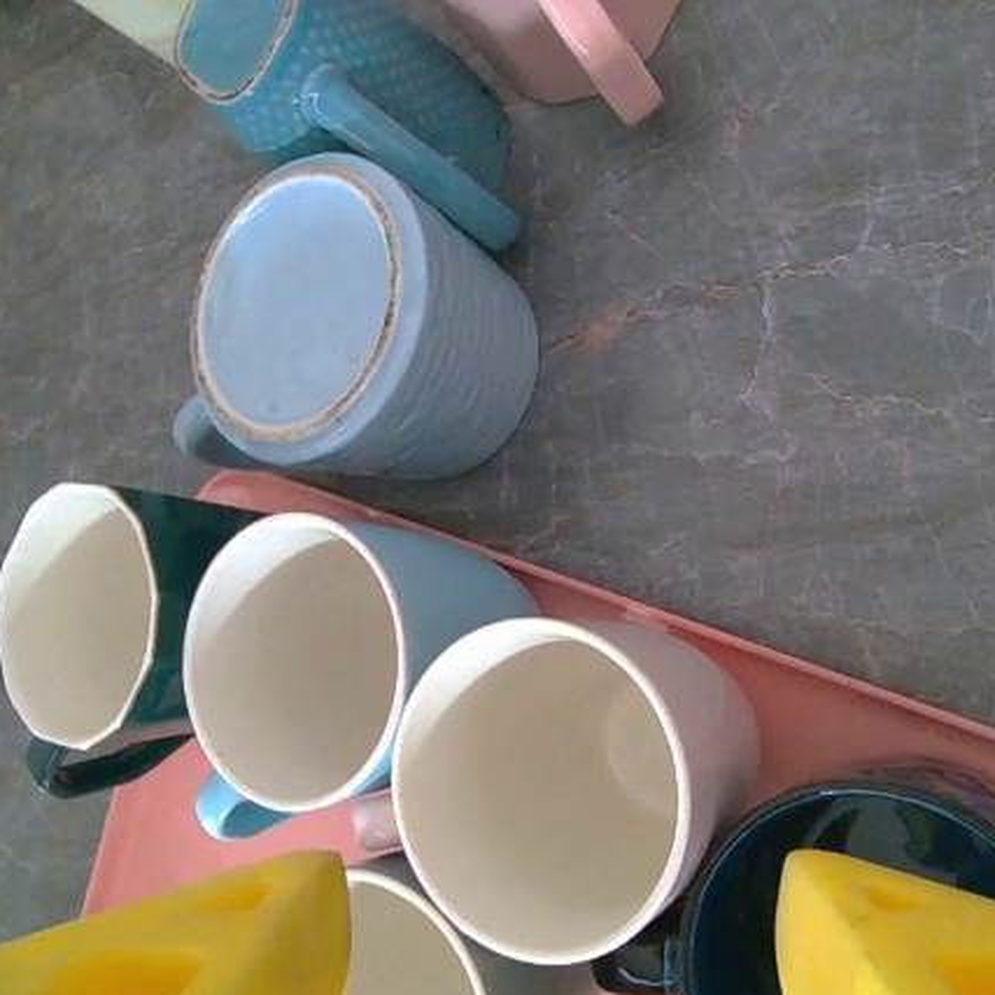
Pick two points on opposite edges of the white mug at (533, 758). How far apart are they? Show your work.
Real span ~ 8.1 cm
Opposite edges: (421, 678), (693, 871)
Span in pixels = sqrt((693 - 421)**2 + (871 - 678)**2) = 334 px
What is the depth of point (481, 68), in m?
0.371
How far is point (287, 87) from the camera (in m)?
0.287
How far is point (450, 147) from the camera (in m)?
0.331
